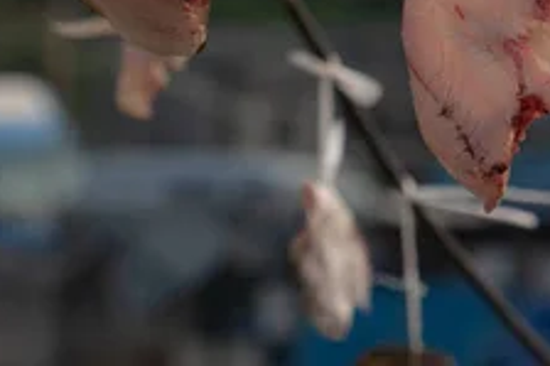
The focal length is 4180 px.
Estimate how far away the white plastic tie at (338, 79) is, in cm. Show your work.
Edge pixels: (291, 50), (379, 101)
Real span ≈ 6.5 cm
Apparent span = sqrt((379 - 291)^2 + (101 - 50)^2) = 102 px
Distance = focal length * real span / apparent span = 4180 * 6.5 / 102 = 266.4 cm
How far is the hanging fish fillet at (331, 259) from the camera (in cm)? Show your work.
Edge pixels: (307, 184), (348, 333)
Real span ≈ 10.3 cm
Apparent span = sqrt((348 - 307)^2 + (333 - 184)^2) = 155 px
Distance = focal length * real span / apparent span = 4180 * 10.3 / 155 = 277.8 cm
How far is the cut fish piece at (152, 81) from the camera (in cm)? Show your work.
Edge pixels: (150, 53), (132, 118)
Real span ≈ 4.7 cm
Apparent span = sqrt((150 - 132)^2 + (118 - 53)^2) = 67 px
Distance = focal length * real span / apparent span = 4180 * 4.7 / 67 = 293.2 cm
